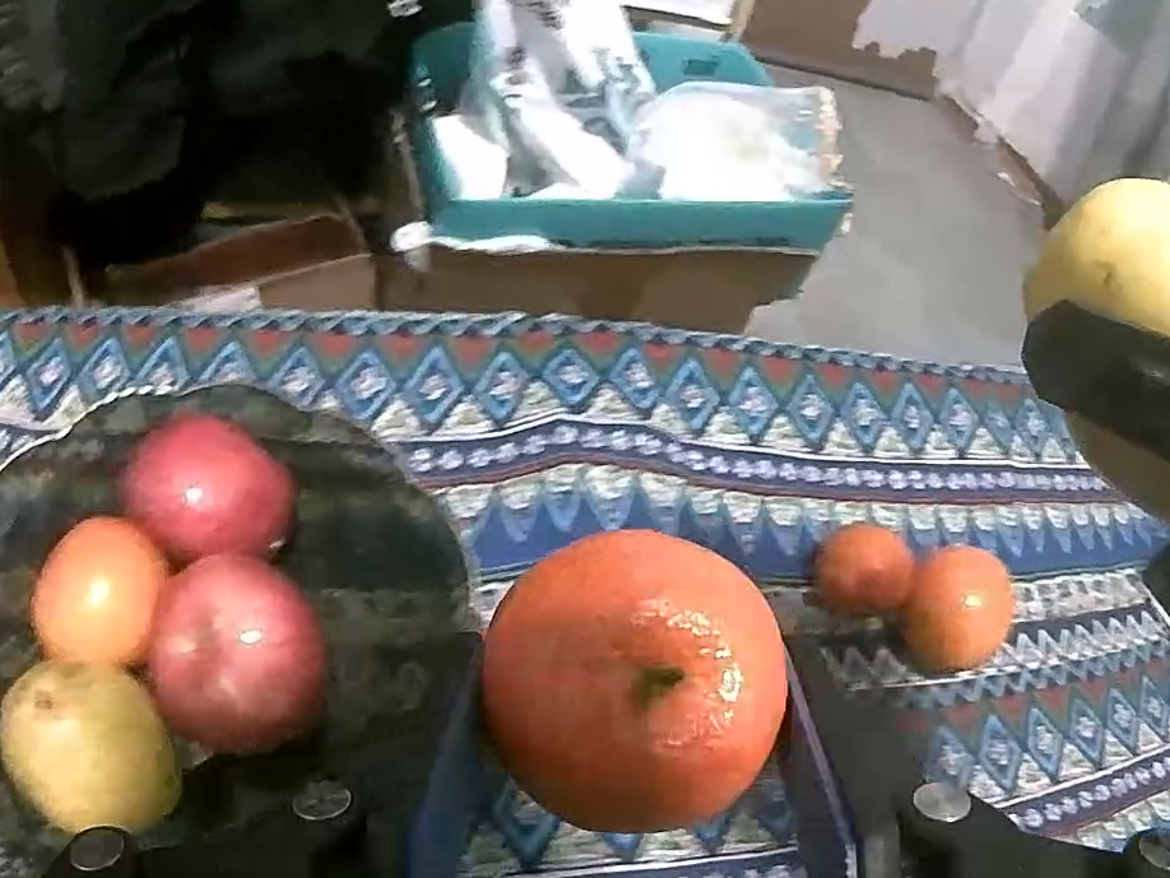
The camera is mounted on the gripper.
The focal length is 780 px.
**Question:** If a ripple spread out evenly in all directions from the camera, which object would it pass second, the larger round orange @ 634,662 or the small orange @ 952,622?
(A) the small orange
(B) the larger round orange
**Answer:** A

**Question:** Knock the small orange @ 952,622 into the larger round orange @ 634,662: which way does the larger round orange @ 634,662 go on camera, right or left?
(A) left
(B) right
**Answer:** A

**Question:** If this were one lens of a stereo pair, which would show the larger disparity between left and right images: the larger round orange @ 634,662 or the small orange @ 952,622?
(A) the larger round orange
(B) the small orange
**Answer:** A

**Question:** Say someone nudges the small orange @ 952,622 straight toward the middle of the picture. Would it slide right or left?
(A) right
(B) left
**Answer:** B

